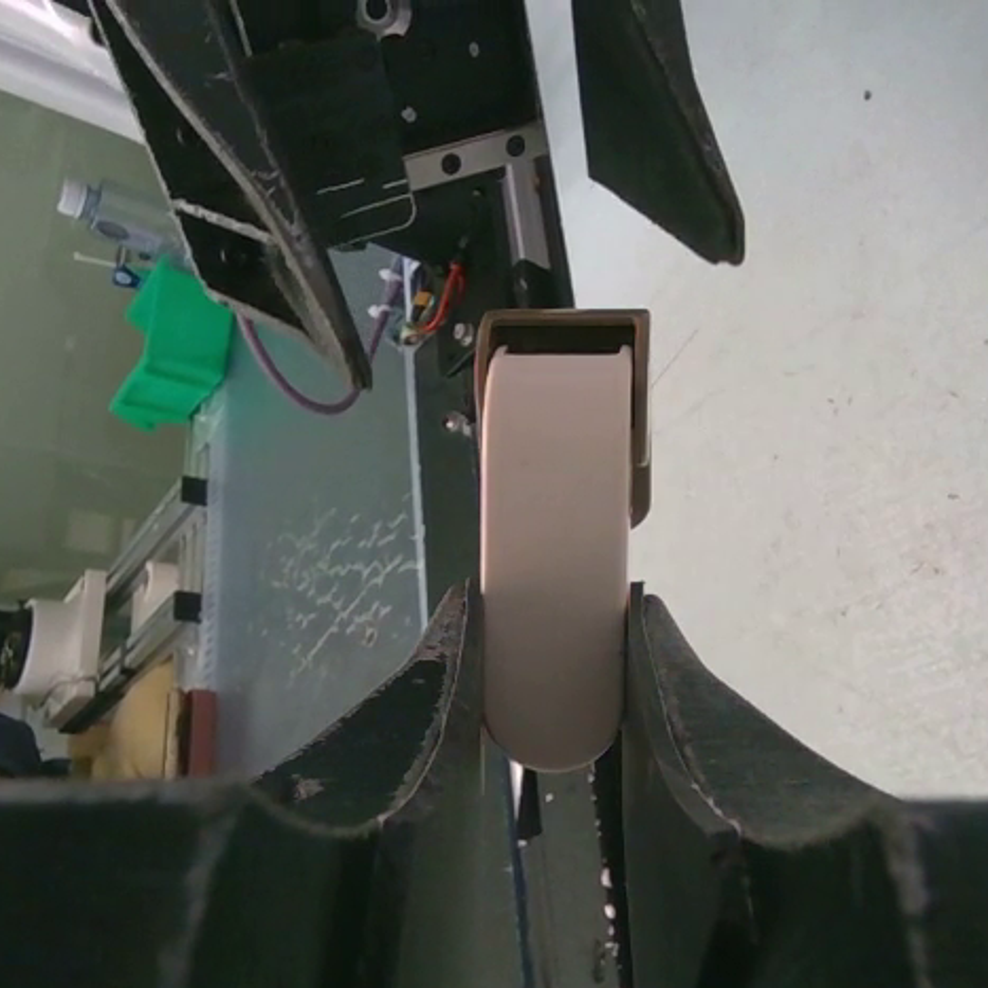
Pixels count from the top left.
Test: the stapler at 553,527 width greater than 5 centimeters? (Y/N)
N
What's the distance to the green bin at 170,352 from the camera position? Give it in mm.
897 millimeters
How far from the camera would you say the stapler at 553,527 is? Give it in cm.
13.5 centimeters
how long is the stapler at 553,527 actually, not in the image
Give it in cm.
6.9 centimeters
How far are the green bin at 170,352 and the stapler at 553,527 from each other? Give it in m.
0.871 meters
